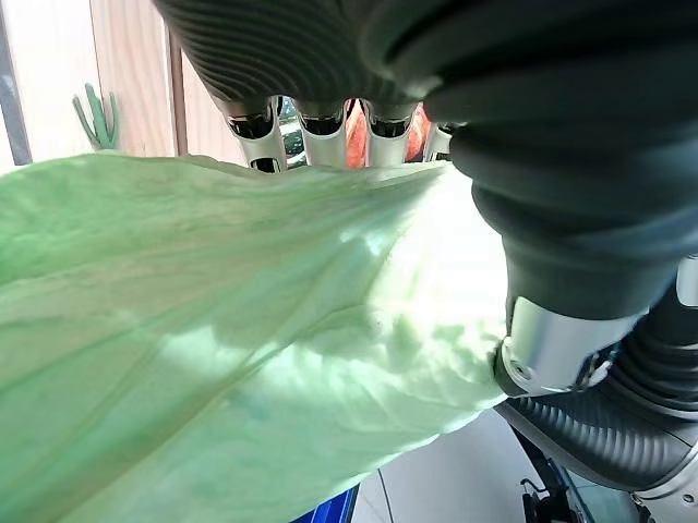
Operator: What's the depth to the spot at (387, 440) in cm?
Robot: 11.0 cm
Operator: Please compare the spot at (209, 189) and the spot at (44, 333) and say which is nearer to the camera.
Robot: the spot at (44, 333)
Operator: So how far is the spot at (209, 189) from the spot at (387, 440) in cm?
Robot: 10.9 cm
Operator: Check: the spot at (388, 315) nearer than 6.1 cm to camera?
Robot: no
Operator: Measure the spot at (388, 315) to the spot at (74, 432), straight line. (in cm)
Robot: 9.4 cm
